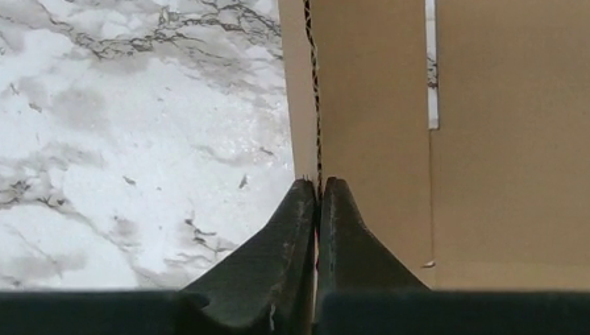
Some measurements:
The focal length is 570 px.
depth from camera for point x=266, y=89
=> In this image, the depth of point x=266, y=89 is roughly 237 millimetres.
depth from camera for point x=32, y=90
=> In this image, the depth of point x=32, y=90 is roughly 268 millimetres.
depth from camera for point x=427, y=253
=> In this image, the depth of point x=427, y=253 is roughly 248 millimetres.
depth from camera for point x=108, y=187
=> In this image, the depth of point x=108, y=187 is roughly 278 millimetres.
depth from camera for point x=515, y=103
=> In this image, the depth of point x=515, y=103 is roughly 212 millimetres.
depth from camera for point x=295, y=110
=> In this image, the depth of point x=295, y=110 is roughly 237 millimetres.
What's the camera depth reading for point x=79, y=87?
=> Seen from the camera, point x=79, y=87 lies at a depth of 261 millimetres.
